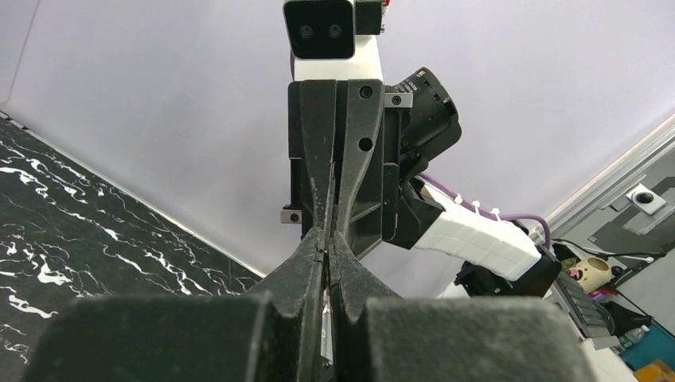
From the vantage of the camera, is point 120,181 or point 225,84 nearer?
point 225,84

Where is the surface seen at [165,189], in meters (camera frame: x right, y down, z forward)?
(-0.353, -0.010, 0.731)

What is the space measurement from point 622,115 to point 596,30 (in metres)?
0.18

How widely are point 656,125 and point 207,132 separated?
2.864 ft

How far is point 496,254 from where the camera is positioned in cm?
41.0

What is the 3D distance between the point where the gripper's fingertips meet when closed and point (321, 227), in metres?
0.01

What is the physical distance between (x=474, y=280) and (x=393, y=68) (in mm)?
379

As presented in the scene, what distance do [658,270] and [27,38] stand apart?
10.693 feet

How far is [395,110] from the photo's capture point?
0.23 metres

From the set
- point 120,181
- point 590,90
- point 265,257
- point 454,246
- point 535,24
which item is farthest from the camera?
point 265,257

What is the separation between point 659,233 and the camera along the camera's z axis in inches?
24.66

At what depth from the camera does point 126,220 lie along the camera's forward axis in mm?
634

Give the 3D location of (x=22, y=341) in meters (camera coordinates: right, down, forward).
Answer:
(-0.364, 0.173, 0.401)

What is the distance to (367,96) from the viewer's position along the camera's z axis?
0.664 ft

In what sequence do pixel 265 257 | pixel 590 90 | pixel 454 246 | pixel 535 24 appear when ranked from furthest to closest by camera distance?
pixel 265 257 > pixel 590 90 > pixel 535 24 > pixel 454 246

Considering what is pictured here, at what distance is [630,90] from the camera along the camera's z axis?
627 millimetres

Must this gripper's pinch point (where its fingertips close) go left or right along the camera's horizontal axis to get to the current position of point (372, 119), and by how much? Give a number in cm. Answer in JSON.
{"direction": "right", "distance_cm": 2.6}

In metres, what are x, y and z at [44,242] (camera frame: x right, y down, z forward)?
(-0.424, 0.071, 0.502)

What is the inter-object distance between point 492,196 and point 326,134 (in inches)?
24.97

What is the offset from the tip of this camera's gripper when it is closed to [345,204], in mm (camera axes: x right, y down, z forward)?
(9, -12, 23)

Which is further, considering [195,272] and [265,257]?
[265,257]

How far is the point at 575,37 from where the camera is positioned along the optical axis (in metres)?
0.59

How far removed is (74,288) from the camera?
19.00 inches

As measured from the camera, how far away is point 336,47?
218 mm

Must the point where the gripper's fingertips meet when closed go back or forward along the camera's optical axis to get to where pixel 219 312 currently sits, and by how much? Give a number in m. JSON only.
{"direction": "back", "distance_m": 0.117}

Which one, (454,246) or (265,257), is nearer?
(454,246)

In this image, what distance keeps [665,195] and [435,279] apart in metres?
0.49
